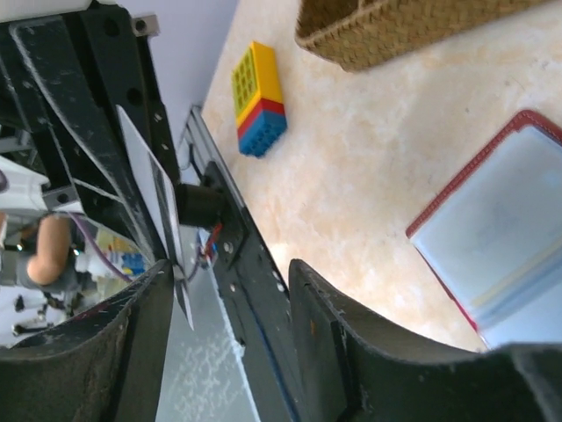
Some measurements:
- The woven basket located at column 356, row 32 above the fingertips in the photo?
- yes
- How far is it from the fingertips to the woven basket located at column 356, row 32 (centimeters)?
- 21.6 cm
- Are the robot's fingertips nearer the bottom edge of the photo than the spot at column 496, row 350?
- no
